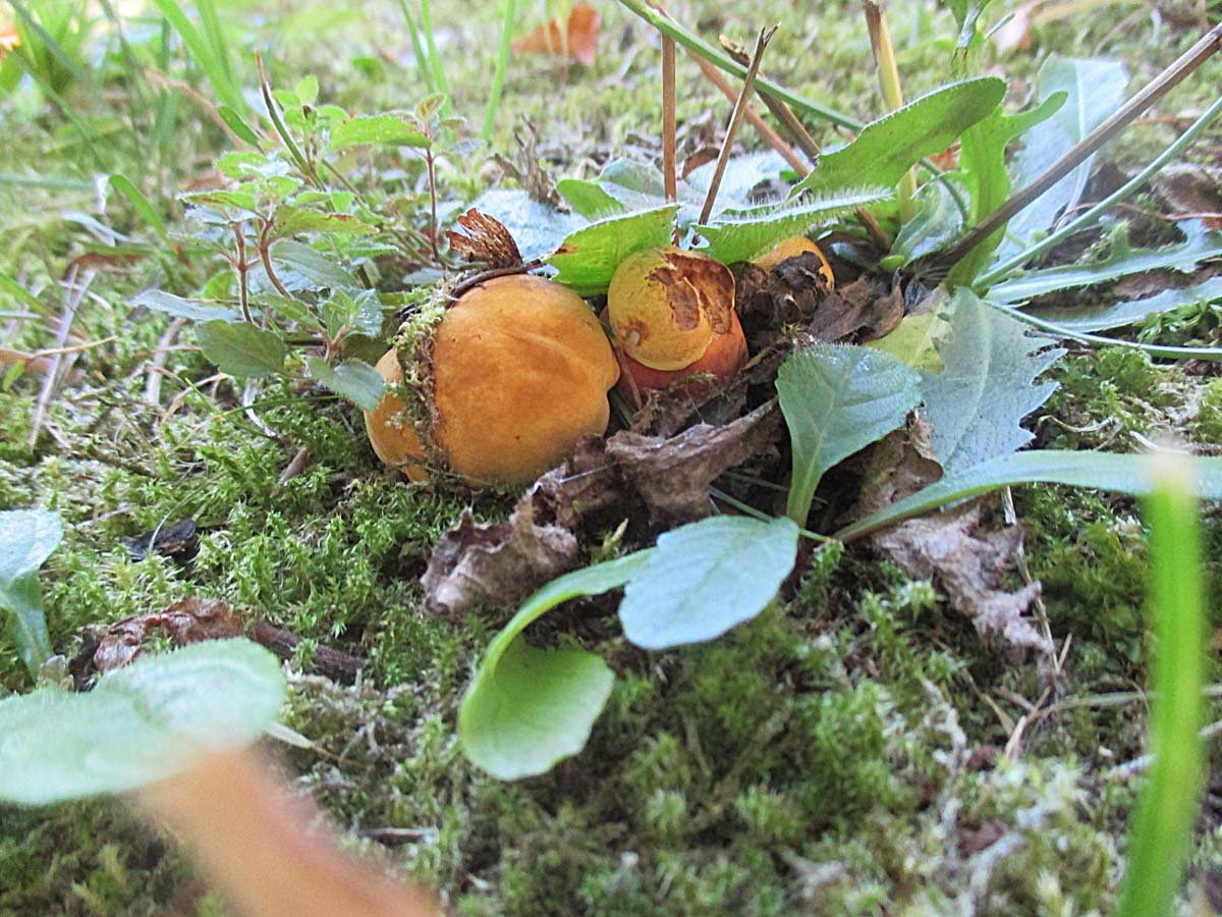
Query: Need depth of the plant stem at (x=735, y=121) from the camera. [millimeters] Leave out the unit.
Result: 242
Query: Verify: the dry brown leaf at (x=588, y=503) has smaller depth from the camera than the green leaf at (x=539, y=685). Return a boolean.
Result: False
Query: depth from camera for the thin brown stick at (x=800, y=141)
[millimeters] Leave out the unit.
Result: 272
Query: For this photo, is the spot at pixel (x=197, y=663) or the yellow mushroom cap at (x=668, y=305) closer to the camera?
Result: spot at pixel (x=197, y=663)
Query: From where this photo was taken, how far away is the spot at pixel (x=983, y=743)? [millimeters] Leave out the unit.
Result: 198
